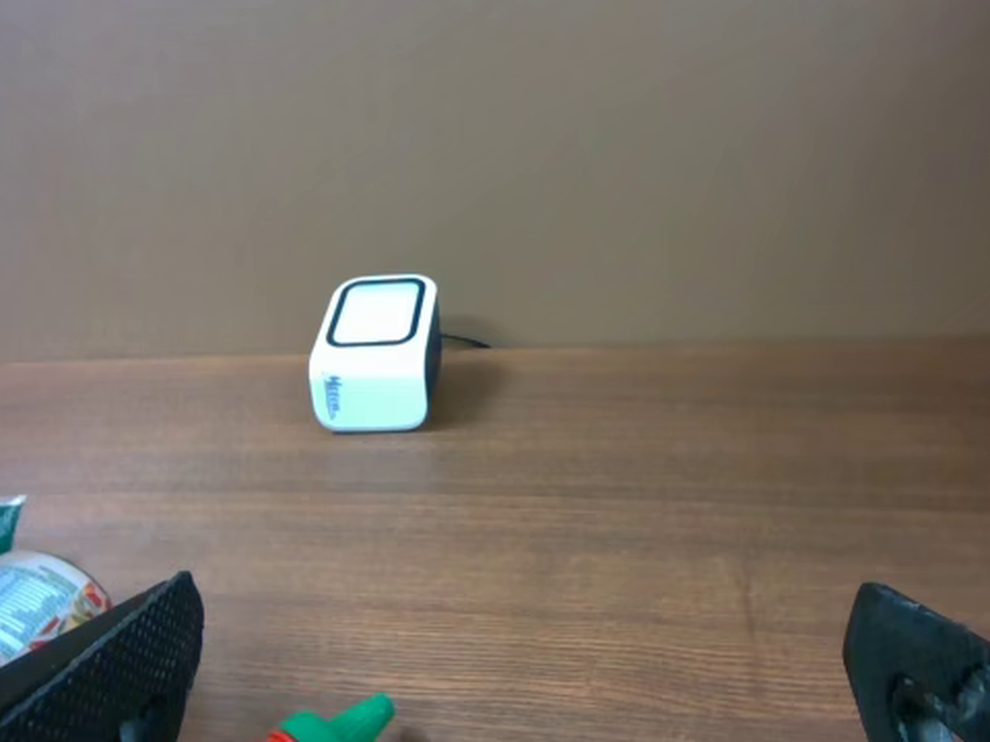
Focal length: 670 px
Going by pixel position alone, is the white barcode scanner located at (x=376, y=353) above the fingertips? Yes
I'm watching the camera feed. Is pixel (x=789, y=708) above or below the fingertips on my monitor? Below
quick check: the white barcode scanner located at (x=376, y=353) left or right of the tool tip Left
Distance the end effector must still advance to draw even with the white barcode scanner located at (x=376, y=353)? 38.6 cm
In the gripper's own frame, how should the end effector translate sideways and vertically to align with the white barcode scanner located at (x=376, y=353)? 11.3 cm left and 12.6 cm down
